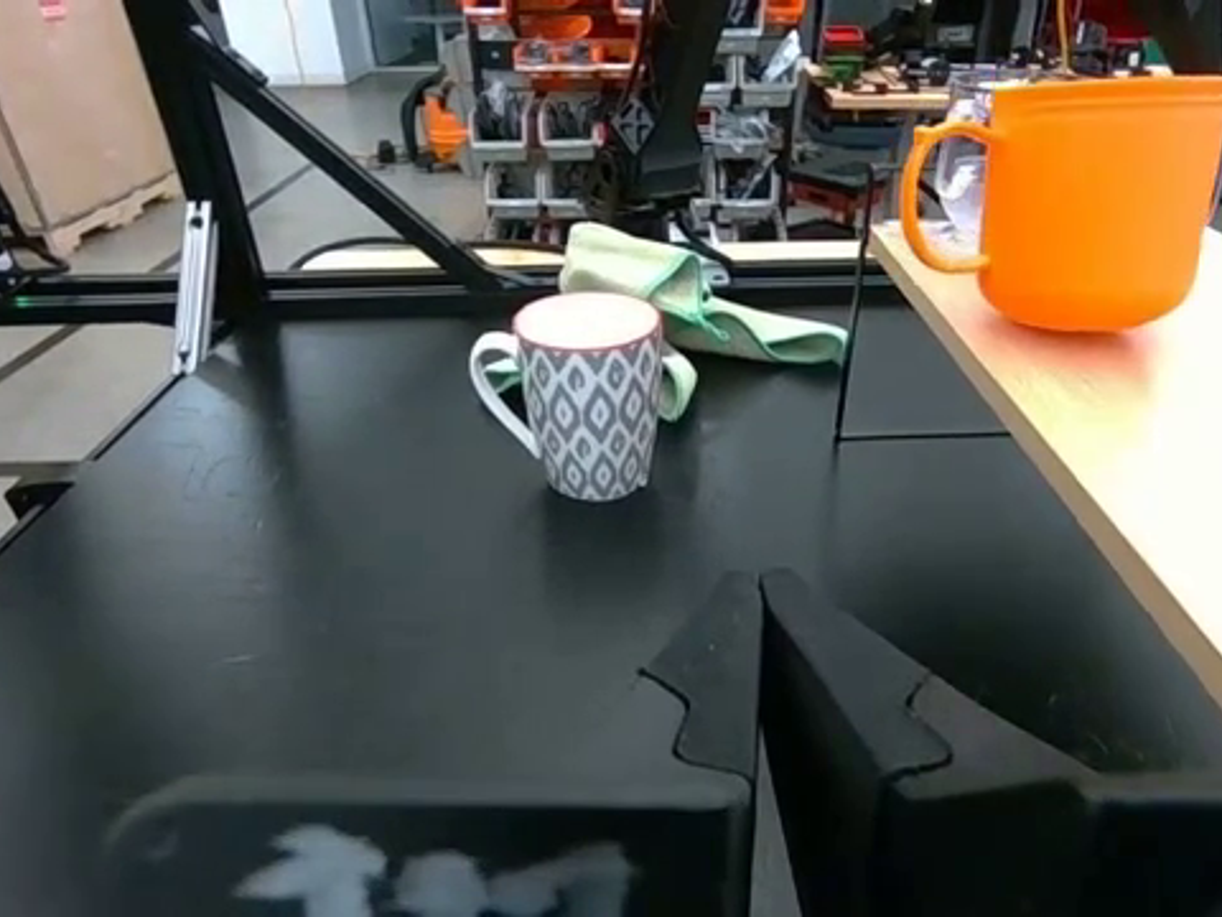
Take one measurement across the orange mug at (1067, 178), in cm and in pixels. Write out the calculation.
Real size ≈ 9.3 cm
Edges: (1067, 82), (1067, 329)
Apparent size = 329 - 82 = 247 px
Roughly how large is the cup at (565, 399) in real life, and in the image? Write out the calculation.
Real size ≈ 11.7 cm
Edges: (565, 296), (565, 495)
Apparent size = 495 - 296 = 199 px
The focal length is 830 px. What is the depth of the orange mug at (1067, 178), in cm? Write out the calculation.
Distance from the camera = focal length × real size / apparent size = 830 × 9.3 / 247 = 31.3 cm
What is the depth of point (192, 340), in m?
0.67
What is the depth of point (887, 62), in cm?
273.7
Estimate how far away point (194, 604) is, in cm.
42.2
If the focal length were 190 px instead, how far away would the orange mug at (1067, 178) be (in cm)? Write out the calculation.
Distance from the camera = focal length × real size / apparent size = 190 × 9.3 / 247 = 7.2 cm
